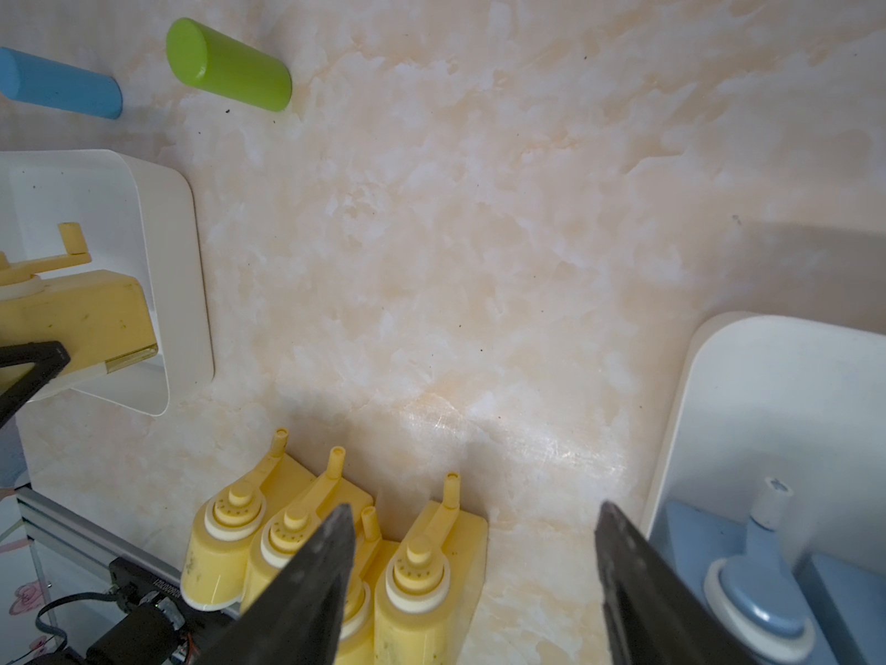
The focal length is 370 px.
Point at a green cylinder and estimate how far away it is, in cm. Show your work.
Location: (215, 63)
Opposite edges: (216, 94), (239, 42)
Size in pixels = √((239 − 216)² + (94 − 42)²) = 57 px
Real size ≈ 3.0 cm
Distance = focal length × real size ÷ size in pixels = 370 × 3.0 ÷ 57 = 19.5 cm
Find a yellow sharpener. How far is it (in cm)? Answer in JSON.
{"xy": [230, 518], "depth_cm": 23.7}
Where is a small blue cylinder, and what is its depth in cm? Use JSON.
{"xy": [89, 93], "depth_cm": 27.4}
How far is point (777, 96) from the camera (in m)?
0.162
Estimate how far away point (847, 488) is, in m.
0.180
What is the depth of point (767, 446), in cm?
18.9
